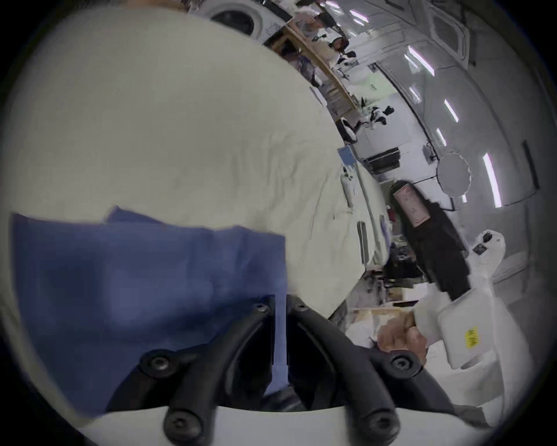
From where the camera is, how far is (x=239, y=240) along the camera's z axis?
17.2 centimetres

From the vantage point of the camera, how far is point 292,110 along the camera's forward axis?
0.421m

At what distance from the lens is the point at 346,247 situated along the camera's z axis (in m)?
0.436

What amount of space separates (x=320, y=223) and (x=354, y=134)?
4.092 m

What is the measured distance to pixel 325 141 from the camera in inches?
21.91

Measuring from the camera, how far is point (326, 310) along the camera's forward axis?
0.981 feet

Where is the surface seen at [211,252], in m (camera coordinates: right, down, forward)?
(-0.067, 0.028, 0.153)

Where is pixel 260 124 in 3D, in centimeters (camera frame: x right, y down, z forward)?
(-3.5, -18.9, 28.0)

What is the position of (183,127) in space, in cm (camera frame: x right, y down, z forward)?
(-12.0, -12.1, 16.2)

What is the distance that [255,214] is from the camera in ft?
0.722

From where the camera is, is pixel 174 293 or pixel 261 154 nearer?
pixel 174 293

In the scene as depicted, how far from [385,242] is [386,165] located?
4.961m

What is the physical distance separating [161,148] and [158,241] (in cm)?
10.1

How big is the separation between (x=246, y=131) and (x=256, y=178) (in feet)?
0.297

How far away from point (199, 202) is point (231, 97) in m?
0.225

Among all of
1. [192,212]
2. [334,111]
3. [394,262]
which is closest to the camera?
[192,212]

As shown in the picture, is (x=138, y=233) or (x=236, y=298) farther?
(x=236, y=298)

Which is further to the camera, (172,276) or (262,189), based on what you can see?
(262,189)

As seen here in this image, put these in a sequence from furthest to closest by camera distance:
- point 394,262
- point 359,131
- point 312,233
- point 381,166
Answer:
point 381,166 > point 359,131 > point 394,262 > point 312,233

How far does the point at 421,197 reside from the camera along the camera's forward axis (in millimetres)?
116

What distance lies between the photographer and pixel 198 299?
0.129 metres

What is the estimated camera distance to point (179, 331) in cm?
10.7

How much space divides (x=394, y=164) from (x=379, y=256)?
5.614 metres
